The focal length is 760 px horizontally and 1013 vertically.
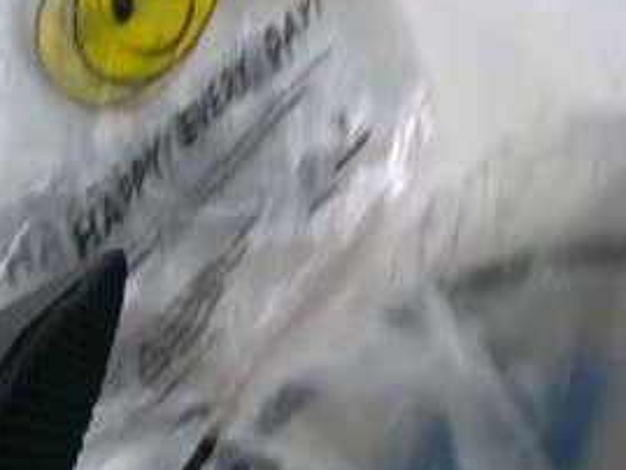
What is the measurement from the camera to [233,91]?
1.509 feet

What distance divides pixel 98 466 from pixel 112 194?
10.3cm

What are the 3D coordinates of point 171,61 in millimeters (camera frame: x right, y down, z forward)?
(-79, -73, 434)

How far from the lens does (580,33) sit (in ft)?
2.181

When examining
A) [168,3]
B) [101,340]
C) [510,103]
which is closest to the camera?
[101,340]

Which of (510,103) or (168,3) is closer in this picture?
(168,3)

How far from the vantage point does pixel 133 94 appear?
1.357ft

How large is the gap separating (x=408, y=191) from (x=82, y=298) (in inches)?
17.84

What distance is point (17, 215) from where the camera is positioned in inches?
14.34

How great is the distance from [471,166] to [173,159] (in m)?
0.270

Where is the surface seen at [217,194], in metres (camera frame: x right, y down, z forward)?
(-0.054, -0.017, 0.441)

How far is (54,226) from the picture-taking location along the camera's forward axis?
37.3cm

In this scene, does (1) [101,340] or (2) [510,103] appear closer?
(1) [101,340]

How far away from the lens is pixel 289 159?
481mm

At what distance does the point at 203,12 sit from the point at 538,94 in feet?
1.044

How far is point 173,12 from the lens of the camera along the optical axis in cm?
44.0

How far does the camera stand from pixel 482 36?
1.962 feet

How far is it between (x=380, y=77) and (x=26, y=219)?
256 millimetres

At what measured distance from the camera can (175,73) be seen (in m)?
0.436

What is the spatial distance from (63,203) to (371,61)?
23.2cm

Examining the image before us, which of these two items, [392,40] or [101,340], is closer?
[101,340]

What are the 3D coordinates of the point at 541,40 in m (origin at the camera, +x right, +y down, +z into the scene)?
(0.195, -0.123, 0.635)

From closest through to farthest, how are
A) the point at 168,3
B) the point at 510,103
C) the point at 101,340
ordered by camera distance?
the point at 101,340 → the point at 168,3 → the point at 510,103
